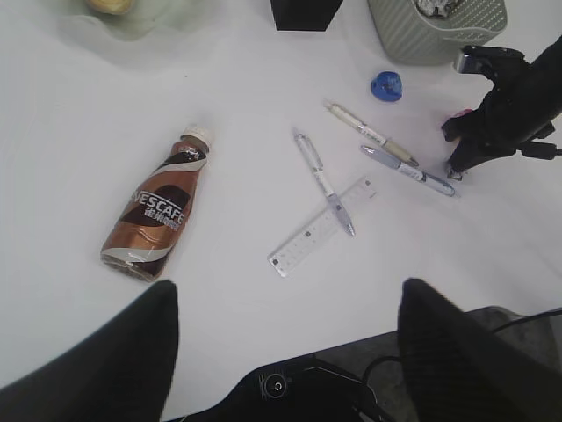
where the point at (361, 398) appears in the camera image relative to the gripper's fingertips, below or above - Below.
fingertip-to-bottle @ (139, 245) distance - 293 millimetres.
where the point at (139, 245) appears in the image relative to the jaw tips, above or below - Above.
